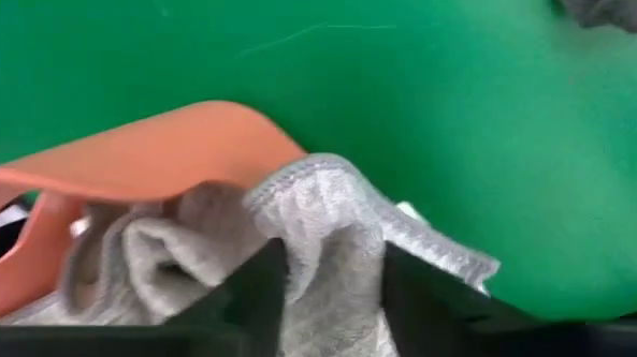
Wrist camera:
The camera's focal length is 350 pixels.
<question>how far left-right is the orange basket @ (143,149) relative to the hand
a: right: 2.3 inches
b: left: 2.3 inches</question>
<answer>b</answer>
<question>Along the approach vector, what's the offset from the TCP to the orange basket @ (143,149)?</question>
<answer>0.5 inches</answer>
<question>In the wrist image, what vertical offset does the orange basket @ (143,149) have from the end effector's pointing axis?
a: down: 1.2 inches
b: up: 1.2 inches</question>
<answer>b</answer>
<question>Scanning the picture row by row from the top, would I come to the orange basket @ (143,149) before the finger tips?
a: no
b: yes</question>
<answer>b</answer>
